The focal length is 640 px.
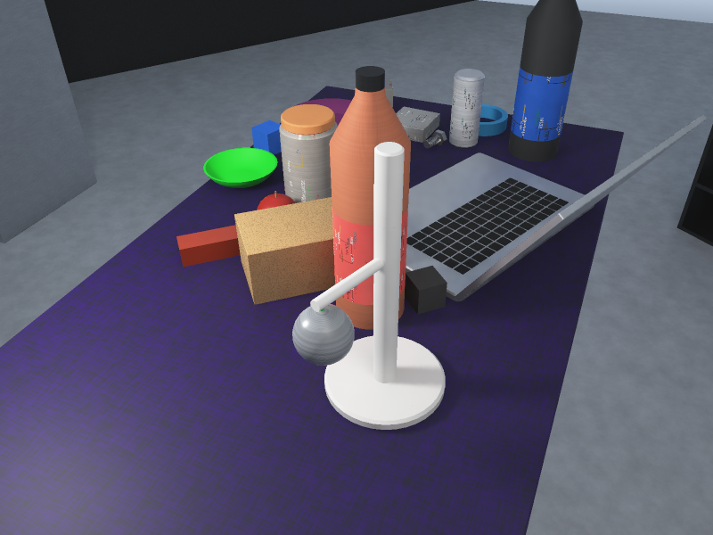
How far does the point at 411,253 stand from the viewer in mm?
903

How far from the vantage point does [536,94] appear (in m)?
1.071

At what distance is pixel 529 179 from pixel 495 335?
0.383 metres

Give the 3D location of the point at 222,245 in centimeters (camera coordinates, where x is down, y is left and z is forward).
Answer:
(-3.1, 19.0, 90.6)

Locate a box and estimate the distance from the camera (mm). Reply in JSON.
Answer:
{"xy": [418, 123], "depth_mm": 1213}

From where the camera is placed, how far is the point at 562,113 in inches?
43.36

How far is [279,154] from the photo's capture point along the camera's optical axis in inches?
46.29

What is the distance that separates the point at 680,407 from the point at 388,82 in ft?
4.195

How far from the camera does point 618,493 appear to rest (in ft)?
5.313

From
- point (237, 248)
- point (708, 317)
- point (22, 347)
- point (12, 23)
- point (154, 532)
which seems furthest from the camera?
point (12, 23)

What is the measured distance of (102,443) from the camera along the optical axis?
66.3 centimetres

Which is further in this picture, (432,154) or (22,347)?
(432,154)

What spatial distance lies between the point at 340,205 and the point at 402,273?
12.4 cm

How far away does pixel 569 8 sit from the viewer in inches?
39.31

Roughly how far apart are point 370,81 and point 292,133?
311 millimetres

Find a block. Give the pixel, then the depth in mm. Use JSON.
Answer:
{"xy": [425, 290], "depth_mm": 798}

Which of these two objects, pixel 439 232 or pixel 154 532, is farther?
pixel 439 232

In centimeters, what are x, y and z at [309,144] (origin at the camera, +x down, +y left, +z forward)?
(-17.9, 6.8, 92.5)

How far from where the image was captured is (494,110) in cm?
127.3

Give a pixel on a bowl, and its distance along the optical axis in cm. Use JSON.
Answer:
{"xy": [241, 167], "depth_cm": 112.8}
